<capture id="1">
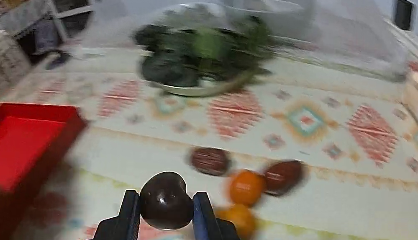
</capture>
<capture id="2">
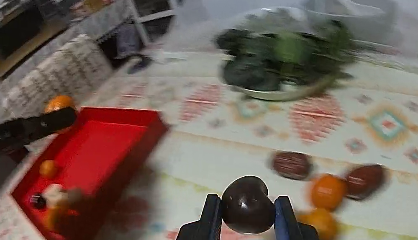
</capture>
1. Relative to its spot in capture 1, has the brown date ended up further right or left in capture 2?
Right
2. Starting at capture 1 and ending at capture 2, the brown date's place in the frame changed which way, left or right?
Right
